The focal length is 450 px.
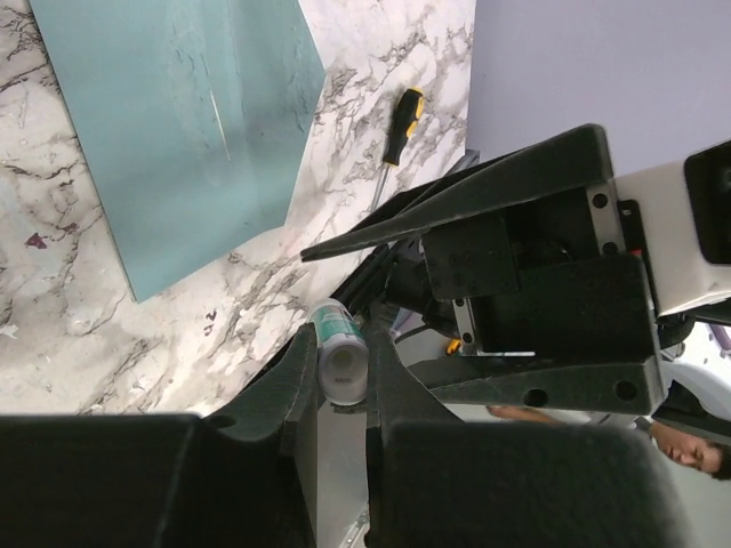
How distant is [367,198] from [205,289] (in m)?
0.227

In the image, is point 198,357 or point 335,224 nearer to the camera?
point 198,357

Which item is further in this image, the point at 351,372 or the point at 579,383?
the point at 579,383

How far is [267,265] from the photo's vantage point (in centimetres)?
37.8

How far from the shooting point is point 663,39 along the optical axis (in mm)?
534

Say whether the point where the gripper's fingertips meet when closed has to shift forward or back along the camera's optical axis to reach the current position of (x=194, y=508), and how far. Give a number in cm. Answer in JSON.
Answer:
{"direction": "back", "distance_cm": 11.5}

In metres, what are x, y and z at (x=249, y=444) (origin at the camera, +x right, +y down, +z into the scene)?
(-0.011, 0.015, 0.041)

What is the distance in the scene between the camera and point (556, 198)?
0.608 ft

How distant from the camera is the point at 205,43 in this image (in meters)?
0.259

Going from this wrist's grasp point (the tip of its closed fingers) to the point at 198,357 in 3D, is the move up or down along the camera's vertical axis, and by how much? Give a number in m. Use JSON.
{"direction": "down", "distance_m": 0.041}

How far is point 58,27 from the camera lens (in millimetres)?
197

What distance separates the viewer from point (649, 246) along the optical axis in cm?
17.2

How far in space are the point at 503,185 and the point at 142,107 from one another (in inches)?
7.68

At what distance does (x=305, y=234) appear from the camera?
413mm

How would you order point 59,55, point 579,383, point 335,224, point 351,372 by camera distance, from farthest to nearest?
point 335,224
point 59,55
point 579,383
point 351,372

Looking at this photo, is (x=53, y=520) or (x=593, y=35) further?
(x=593, y=35)

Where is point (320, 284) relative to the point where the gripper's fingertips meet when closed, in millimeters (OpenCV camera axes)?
(-44, -13, 313)

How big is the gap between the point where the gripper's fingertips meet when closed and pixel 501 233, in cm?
8.7

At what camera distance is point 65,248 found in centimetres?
23.0

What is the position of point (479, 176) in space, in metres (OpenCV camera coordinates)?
(0.043, -0.041, 0.176)

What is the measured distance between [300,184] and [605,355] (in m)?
0.281

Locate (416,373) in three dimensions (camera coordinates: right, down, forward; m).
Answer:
(0.021, 0.043, 0.204)

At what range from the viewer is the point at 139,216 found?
25.8 centimetres

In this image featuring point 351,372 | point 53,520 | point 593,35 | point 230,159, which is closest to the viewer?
point 53,520

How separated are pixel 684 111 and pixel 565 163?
0.550 metres

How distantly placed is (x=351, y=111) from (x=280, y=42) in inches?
5.30

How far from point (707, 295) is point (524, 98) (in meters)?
0.570
